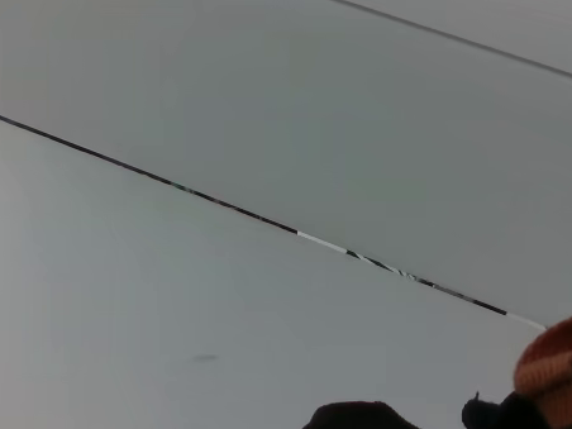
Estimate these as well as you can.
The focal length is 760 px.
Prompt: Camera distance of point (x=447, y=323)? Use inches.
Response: 33.8 inches

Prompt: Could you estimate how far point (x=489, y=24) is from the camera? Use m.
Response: 0.484 metres

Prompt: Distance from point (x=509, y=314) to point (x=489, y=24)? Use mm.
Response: 458 millimetres

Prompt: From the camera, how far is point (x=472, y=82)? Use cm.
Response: 54.1 centimetres

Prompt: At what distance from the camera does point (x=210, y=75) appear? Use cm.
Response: 66.2 centimetres

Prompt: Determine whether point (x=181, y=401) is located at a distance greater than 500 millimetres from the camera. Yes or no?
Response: yes

